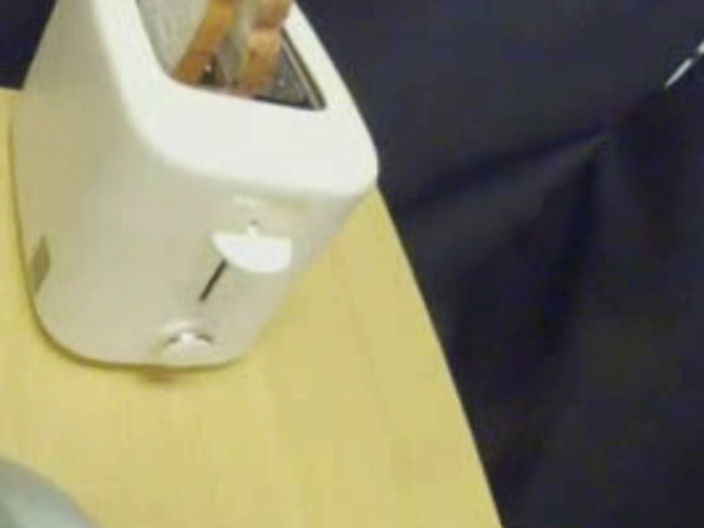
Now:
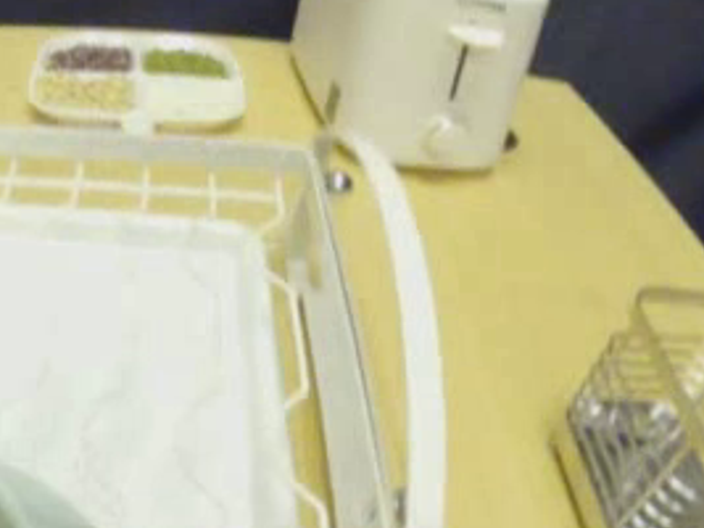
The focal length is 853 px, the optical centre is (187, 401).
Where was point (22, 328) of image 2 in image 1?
out of view
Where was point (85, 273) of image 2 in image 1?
out of view
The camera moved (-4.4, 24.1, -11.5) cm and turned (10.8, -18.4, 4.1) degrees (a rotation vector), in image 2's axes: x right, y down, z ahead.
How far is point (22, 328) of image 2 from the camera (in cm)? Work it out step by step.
Match in image 1: out of view, so can't triangulate
Depth by eye: about 40.2 cm
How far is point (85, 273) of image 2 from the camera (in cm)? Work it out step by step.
Match in image 1: out of view, so can't triangulate
Depth by eye: about 43.6 cm
